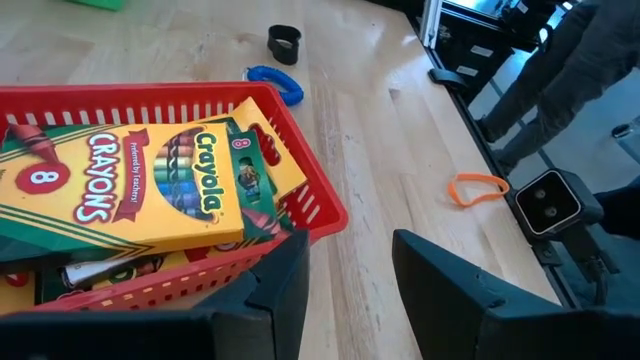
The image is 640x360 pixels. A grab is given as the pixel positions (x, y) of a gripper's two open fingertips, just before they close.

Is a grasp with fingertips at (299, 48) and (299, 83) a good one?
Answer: No

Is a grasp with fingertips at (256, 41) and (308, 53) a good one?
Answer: Yes

